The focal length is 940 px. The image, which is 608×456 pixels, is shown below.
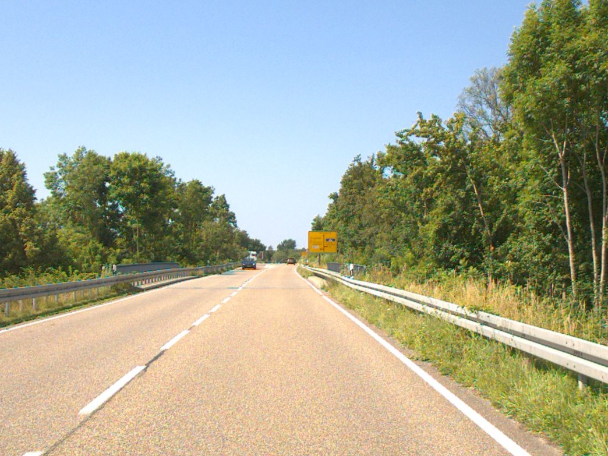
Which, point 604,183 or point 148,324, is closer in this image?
point 148,324

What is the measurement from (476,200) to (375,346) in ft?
67.4

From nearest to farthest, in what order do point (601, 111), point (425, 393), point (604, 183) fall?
point (425, 393)
point (604, 183)
point (601, 111)

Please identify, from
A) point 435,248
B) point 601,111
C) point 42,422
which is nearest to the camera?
point 42,422

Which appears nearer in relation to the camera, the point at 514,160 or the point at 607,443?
the point at 607,443

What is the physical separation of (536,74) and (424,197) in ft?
43.3

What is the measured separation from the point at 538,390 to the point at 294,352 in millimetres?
6526

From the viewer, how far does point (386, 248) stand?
74.2 metres

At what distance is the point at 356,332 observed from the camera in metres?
18.7

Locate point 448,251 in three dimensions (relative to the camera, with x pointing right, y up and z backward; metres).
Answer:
(6.09, -0.97, -39.69)

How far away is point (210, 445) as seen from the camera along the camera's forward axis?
7.64m

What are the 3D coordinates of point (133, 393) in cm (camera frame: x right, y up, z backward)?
(-189, -175, -1033)

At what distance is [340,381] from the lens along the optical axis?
11.5 m

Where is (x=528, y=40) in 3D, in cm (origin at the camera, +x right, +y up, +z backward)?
(565, 450, -2387)

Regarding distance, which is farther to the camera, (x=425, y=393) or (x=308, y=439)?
(x=425, y=393)

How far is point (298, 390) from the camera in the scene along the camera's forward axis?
35.1ft

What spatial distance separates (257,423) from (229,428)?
415 mm

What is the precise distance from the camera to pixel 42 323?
2169cm

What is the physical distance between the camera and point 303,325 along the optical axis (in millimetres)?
20815

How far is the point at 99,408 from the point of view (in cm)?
942

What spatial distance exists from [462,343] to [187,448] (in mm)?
5847

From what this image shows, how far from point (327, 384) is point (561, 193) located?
56.5 ft

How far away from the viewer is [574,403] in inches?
313
